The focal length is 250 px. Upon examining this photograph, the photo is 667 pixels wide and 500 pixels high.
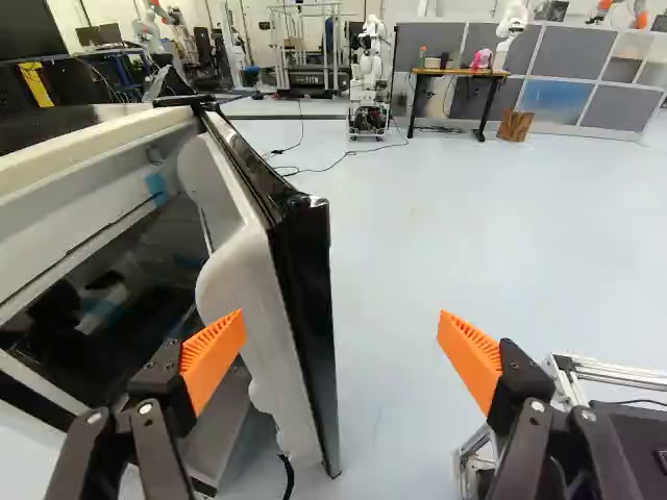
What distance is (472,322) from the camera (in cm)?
105.0

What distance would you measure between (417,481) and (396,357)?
353mm

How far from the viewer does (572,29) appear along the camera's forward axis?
2638 millimetres

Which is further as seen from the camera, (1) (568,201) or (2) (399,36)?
(2) (399,36)

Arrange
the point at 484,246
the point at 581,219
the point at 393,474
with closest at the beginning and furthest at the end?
the point at 393,474
the point at 484,246
the point at 581,219

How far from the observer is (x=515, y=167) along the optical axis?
2.438 meters

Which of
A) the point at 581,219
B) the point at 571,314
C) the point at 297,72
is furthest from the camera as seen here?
the point at 297,72

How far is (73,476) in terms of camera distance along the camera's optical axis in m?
0.076

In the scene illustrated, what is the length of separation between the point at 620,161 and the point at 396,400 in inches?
144.16

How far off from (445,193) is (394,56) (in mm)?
2212

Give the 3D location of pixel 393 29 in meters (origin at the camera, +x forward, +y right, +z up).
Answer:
(2.800, 0.562, 2.640)

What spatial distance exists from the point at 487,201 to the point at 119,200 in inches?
83.21

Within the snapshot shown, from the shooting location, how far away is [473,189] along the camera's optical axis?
6.769 ft

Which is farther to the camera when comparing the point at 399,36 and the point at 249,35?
the point at 249,35

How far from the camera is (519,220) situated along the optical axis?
1681mm

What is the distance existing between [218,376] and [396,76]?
4.068m

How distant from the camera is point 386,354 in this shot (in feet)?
3.053

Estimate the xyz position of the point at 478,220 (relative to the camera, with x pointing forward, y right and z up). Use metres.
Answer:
(1.682, 0.912, 0.270)

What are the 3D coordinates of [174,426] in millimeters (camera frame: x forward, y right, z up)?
(104, -72, -71)

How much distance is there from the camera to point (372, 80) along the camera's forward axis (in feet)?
9.106

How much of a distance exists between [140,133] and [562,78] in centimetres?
441.8

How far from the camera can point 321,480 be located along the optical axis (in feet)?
2.077
